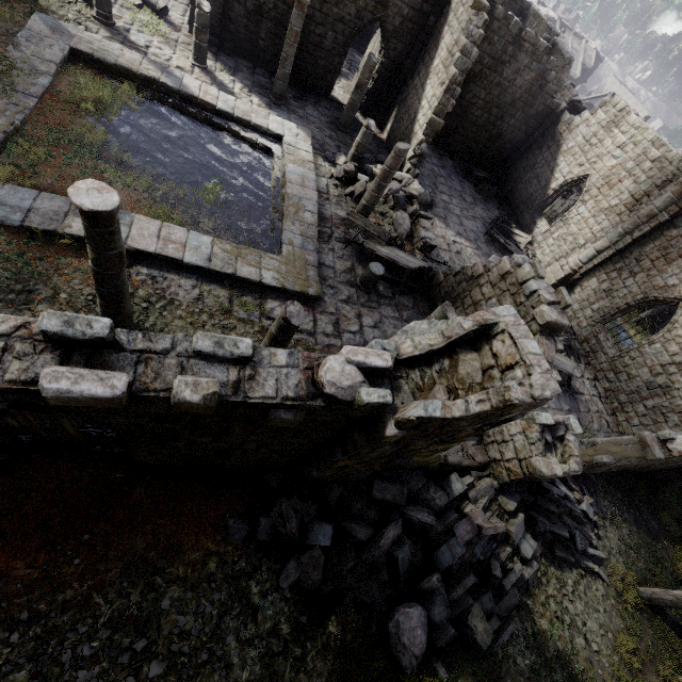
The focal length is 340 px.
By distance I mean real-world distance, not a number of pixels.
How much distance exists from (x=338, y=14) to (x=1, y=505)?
840 inches

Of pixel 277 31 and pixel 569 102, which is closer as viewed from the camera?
pixel 277 31

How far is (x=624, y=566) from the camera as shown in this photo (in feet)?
35.6

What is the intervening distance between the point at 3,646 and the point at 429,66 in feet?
72.6

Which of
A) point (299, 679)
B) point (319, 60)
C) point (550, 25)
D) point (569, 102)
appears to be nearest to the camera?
point (299, 679)

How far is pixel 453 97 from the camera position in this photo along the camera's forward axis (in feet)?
48.0

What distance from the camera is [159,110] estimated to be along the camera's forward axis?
12648mm

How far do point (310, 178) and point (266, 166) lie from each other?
1.90m

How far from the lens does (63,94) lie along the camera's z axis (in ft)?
35.1

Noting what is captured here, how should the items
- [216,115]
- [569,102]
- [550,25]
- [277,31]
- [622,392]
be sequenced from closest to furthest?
1. [216,115]
2. [622,392]
3. [277,31]
4. [569,102]
5. [550,25]

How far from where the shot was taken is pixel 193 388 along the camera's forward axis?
325 centimetres

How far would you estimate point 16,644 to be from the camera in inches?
184

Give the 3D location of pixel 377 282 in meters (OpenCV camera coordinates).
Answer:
(1.37, -2.16, 12.68)

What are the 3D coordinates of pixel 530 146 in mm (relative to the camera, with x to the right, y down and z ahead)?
(12099, -12440, 21812)

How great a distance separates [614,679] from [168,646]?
10.6 meters

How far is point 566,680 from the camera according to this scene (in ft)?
26.0

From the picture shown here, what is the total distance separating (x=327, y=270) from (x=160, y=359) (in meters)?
8.96

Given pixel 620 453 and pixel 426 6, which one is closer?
pixel 620 453

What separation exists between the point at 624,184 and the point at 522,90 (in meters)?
7.97

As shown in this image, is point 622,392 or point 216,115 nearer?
point 216,115

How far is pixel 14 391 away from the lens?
294 centimetres

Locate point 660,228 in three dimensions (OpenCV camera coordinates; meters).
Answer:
(13.97, -4.92, 14.93)

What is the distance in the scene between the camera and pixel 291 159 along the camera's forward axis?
1368cm
